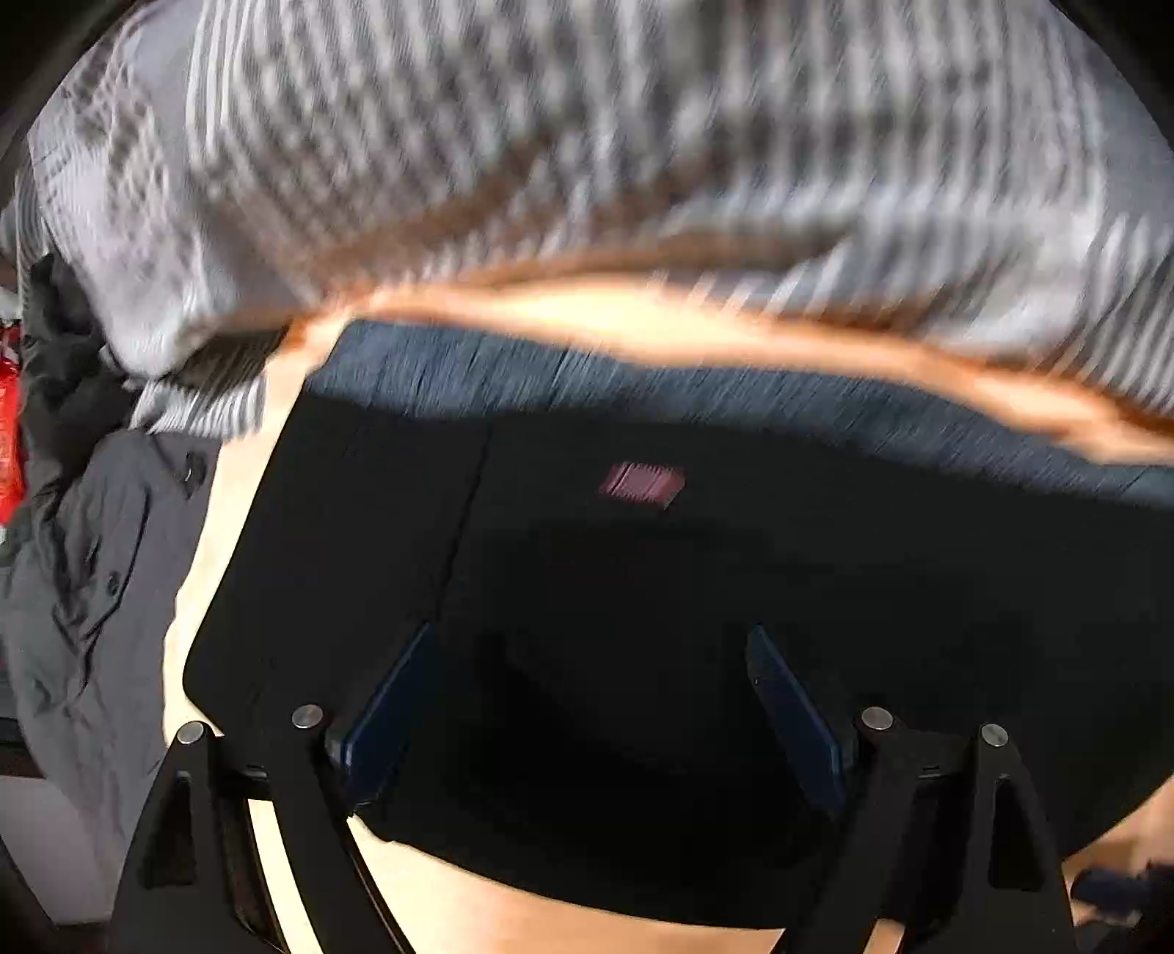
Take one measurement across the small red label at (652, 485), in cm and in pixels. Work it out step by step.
Physical span ~ 2.5 cm
Edges: (606, 475), (679, 491)
Span in the image = sqrt((679 - 606)**2 + (491 - 475)**2) = 75 px
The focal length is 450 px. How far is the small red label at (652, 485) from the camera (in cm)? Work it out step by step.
Depth = focal length * physical span / span in the image = 450 * 2.5 / 75 = 15.0 cm
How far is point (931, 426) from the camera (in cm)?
13.7
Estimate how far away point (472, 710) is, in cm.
12.9
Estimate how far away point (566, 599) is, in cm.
14.0
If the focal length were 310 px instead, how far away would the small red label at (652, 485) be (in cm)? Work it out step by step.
Depth = focal length * physical span / span in the image = 310 * 2.5 / 75 = 10.3 cm
